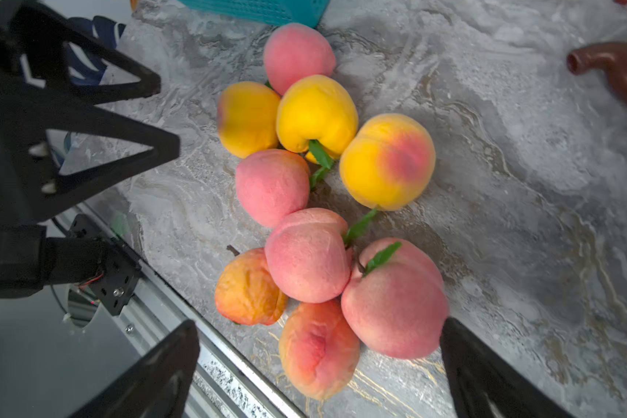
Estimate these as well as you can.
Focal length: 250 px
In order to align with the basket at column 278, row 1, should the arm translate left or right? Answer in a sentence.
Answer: Horizontally, the basket at column 278, row 1 is offset from the gripper to the left.
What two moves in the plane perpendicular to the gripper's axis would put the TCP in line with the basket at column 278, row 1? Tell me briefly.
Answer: It's 0.052 m left and 0.144 m up.
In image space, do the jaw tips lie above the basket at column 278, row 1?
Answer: No.
